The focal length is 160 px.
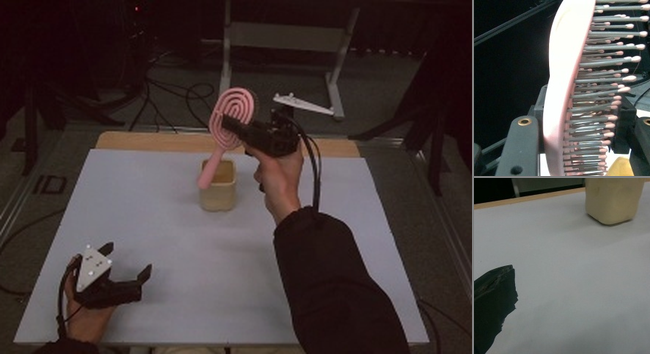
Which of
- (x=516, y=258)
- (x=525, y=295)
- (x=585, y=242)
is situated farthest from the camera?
(x=585, y=242)

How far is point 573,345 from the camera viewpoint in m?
0.138

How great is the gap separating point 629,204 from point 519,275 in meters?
0.216

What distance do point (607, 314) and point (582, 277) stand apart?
56mm

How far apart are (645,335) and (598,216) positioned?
0.702ft

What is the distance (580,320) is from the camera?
0.508 feet

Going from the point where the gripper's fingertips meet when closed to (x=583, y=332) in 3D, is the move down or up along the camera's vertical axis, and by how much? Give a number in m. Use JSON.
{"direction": "down", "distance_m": 0.055}

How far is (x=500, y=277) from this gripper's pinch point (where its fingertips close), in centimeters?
6.0

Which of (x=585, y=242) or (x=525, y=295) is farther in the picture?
(x=585, y=242)

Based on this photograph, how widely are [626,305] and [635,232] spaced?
0.158 m

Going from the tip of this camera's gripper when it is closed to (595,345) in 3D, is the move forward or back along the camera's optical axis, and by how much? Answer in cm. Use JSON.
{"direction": "forward", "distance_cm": 2.6}

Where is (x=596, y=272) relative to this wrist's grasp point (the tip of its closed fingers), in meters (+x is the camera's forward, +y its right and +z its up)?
(0.091, 0.022, -0.001)

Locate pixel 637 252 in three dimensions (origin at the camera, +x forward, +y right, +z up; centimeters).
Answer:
(22.6, 11.2, 2.0)

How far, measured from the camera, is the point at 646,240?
0.815 ft

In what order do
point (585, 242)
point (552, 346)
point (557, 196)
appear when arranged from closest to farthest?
point (552, 346) → point (585, 242) → point (557, 196)

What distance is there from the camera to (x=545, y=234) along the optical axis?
278 mm

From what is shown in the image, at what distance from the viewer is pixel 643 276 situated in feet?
0.626

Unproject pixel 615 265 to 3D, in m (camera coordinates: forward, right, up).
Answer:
(0.210, 0.072, 0.002)

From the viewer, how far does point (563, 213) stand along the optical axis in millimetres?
337

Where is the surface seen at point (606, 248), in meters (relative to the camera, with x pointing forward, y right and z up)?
(0.238, 0.068, 0.026)

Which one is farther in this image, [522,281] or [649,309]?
[522,281]

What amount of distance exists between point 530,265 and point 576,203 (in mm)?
227

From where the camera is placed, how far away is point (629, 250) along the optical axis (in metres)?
0.231

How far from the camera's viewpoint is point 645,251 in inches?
8.95

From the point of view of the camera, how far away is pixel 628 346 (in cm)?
13.3

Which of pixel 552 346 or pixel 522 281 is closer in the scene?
pixel 552 346

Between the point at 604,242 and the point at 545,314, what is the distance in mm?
151
